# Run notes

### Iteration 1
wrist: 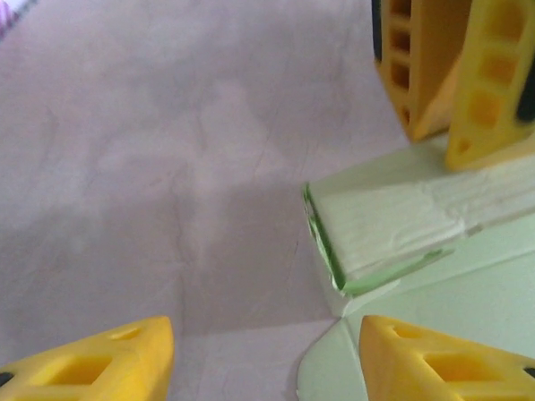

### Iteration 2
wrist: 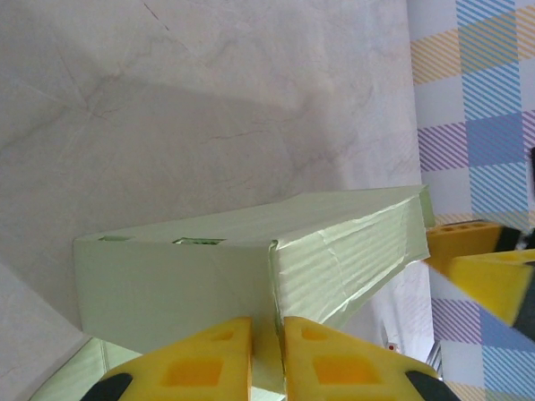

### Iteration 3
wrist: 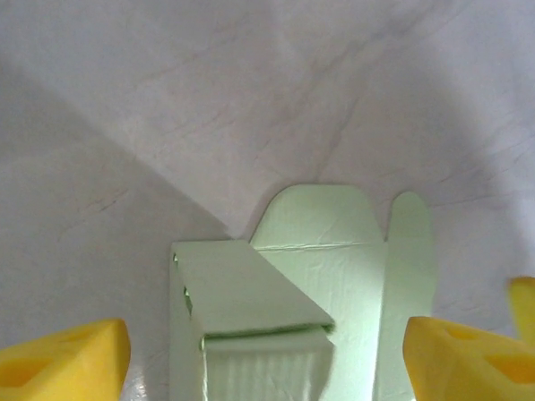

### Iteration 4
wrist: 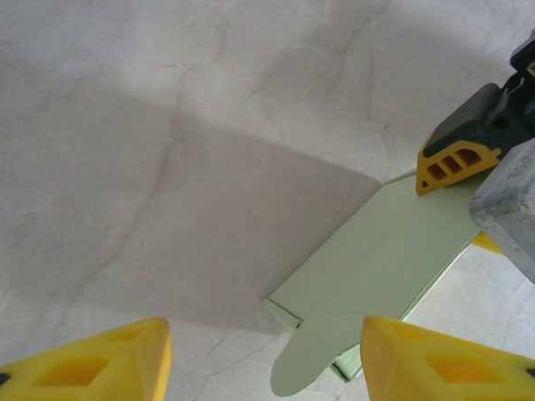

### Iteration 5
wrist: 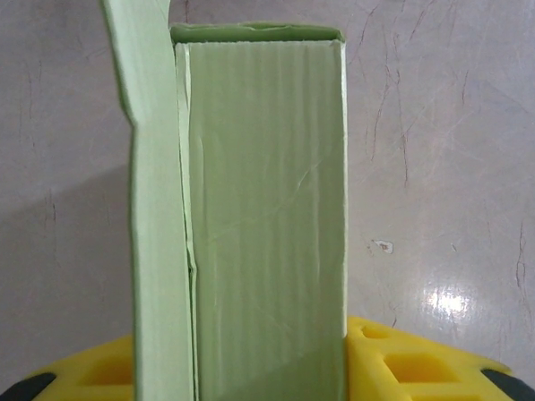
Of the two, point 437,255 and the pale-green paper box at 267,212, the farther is point 437,255.
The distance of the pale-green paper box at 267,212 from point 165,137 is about 2.5cm.
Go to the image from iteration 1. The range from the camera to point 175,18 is 32.7cm.
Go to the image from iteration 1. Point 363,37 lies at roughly 27.9cm from the camera.
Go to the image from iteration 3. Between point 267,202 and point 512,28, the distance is 22.9cm.
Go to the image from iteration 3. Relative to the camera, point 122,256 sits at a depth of 17.4cm.
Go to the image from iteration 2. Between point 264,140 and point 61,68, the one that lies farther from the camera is point 264,140.
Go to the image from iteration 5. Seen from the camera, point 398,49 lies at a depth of 18.1cm.
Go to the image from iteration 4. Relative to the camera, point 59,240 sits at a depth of 26.7cm.
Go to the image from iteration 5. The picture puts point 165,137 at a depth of 6.5cm.
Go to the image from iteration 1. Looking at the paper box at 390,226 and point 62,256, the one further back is point 62,256.
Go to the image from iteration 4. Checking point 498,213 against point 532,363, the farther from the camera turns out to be point 498,213.
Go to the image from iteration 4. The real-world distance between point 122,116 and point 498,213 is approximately 27.4cm.
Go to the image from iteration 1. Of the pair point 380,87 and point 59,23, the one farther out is point 59,23.
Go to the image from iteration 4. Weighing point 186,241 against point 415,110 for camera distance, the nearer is point 186,241.
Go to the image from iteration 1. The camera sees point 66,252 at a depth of 24.7cm.
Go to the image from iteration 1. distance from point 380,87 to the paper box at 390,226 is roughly 17.0cm
